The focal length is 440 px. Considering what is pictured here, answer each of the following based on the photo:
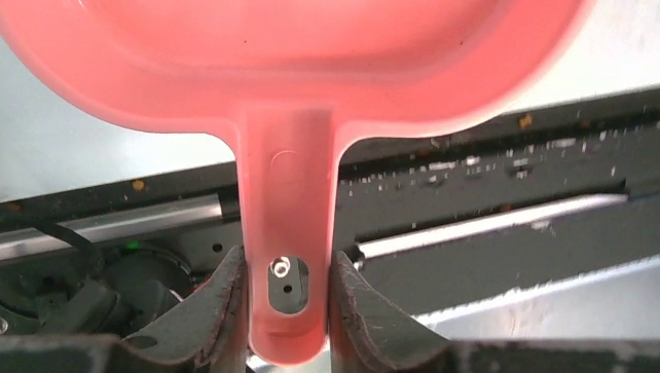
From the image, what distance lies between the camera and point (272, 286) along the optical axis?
0.127 metres

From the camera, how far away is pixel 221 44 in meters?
0.123

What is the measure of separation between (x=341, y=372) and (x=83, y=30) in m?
0.107

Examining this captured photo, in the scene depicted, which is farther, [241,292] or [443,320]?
[443,320]

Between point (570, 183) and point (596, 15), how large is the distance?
0.119 meters

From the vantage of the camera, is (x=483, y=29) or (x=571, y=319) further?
(x=571, y=319)

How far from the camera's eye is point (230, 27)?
122mm

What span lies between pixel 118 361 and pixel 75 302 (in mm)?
153

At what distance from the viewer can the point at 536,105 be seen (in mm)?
325

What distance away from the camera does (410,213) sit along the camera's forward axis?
0.317 metres

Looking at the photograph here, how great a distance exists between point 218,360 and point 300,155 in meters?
0.061

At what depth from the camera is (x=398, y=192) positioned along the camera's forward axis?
309mm

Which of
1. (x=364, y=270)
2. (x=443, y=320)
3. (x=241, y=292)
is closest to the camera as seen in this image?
(x=241, y=292)

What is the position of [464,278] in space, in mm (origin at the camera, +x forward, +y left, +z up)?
(344, -102, -72)

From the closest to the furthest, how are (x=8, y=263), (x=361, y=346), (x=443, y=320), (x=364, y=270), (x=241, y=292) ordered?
1. (x=361, y=346)
2. (x=241, y=292)
3. (x=8, y=263)
4. (x=364, y=270)
5. (x=443, y=320)

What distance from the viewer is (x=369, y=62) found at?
127 millimetres

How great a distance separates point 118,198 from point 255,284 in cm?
16.9

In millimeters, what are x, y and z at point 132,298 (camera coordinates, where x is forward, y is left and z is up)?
(171, 80, -45)

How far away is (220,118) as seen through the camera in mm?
109

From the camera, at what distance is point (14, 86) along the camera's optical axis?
8.83 inches

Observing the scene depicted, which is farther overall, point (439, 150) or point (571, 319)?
point (571, 319)

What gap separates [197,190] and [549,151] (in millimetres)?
254

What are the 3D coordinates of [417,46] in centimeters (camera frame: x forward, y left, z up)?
(12.5, -2.4, 3.8)
